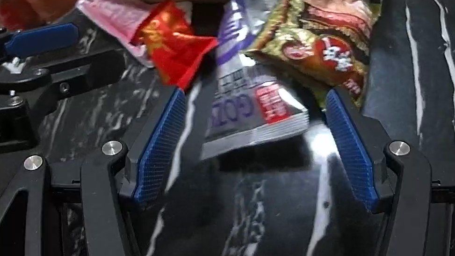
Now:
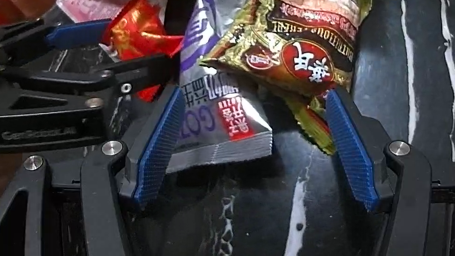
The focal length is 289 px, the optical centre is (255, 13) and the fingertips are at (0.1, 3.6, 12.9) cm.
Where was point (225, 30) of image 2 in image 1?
[258, 29]
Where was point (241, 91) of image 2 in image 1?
[277, 79]
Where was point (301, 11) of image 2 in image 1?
[326, 13]
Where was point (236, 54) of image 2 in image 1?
[275, 46]
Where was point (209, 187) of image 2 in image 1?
[242, 172]
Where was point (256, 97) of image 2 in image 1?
[289, 85]
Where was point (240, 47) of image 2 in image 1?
[277, 41]
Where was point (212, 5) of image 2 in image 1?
[244, 8]
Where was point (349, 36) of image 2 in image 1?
[365, 35]
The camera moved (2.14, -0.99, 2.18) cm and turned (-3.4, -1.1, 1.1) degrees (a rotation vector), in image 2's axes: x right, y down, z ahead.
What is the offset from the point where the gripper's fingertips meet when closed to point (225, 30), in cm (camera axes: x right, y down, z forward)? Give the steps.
In image 1: (258, 29)
Lens distortion: small
With the camera's turn undone = (258, 29) rotated by (3.4, 1.1, -1.1) degrees = (264, 12)
Parallax in x = 264 - 225 = 39 px
Pixels from centre = 264 - 255 = 9 px
Depth = (focal length · move right - pixels from centre · move ahead) / parallax = (289 · 2.14 - 9 · 2.18) / 39 = (618.46 - 19.62) / 39 = 598.84 / 39 = 15.4 cm
Right of the camera = (x - centre x) · depth / focal length = (225 - 255) · 15.4 / 289 = -1.6 cm
Down from the camera = (y - centre y) · depth / focal length = (30 - 13) · 15.4 / 289 = 0.9 cm
From the fingertips = (right, down, depth) - fingertips = (-1.6, 0.9, 15.4) - (0.1, 3.6, 12.9) = (-1.7, -2.7, 2.5) cm
If I closed now, would that point be between the fingertips? no
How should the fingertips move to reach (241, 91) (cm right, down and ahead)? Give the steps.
In image 1: (277, 79)
Lens distortion: small
With the camera's turn undone = (277, 79) rotated by (3.4, 1.1, -1.1) degrees = (283, 61)
Parallax in x = 283 - 241 = 42 px
Pixels from centre = 283 - 255 = 28 px
Depth = (focal length · move right - pixels from centre · move ahead) / parallax = (289 · 2.14 - 28 · 2.18) / 42 = (618.46 - 61.04) / 42 = 557.42 / 42 = 13.3 cm
Right of the camera = (x - centre x) · depth / focal length = (241 - 255) · 13.3 / 289 = -0.6 cm
Down from the camera = (y - centre y) · depth / focal length = (91 - 13) · 13.3 / 289 = 3.6 cm
From the fingertips = (right, down, depth) - fingertips = (-0.6, 3.6, 13.3) - (0.1, 3.6, 12.9) = (-0.7, 0.0, 0.4) cm
If I closed now, would that point be between the fingertips? yes
